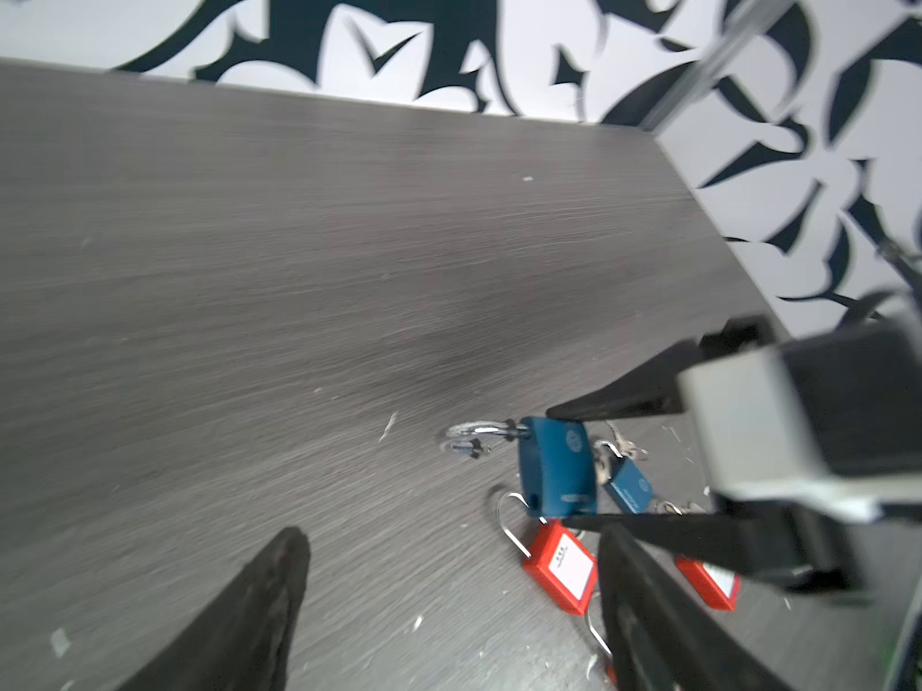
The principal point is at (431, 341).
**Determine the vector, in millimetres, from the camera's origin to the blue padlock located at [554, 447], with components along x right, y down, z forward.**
(53, 55, 193)

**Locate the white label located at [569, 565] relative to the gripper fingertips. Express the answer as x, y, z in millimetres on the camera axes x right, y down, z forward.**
(88, 108, 184)

